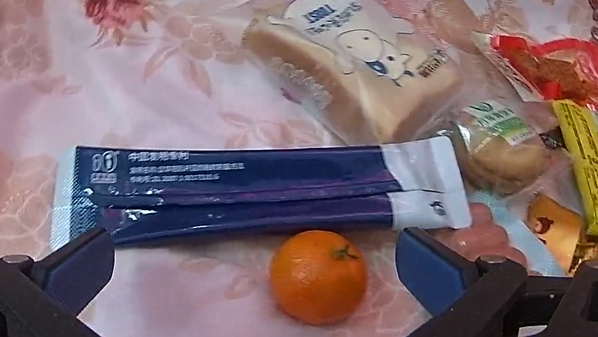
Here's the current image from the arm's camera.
> What's the camera's distance to the blue sachets (millimeters)? Number only.
181
> What's the camera's distance to the mandarin (millimeters)? Number only.
155
> Please work out how wide the mandarin is. (Unit: millimeters) Number only.
35
